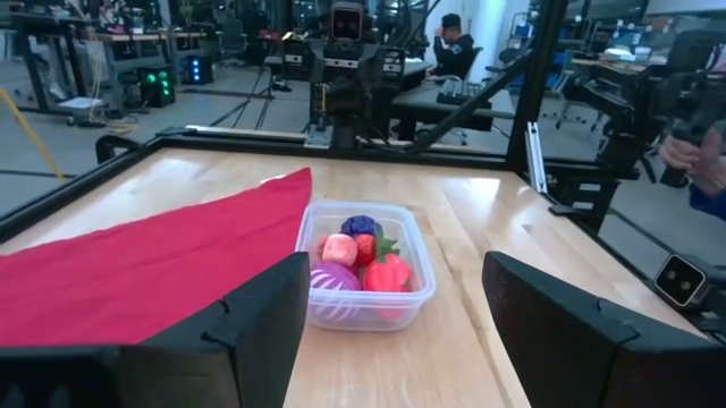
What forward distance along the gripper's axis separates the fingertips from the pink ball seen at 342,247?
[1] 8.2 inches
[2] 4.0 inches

1

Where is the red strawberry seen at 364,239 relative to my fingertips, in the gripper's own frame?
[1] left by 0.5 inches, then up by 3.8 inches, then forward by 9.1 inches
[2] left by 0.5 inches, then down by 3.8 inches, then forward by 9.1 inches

2

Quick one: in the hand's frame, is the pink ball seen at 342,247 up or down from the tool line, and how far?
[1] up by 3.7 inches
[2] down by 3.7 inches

2

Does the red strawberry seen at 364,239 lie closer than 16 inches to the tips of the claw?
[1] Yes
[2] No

1

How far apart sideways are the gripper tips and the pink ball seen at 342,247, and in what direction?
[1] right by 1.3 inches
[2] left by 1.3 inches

2

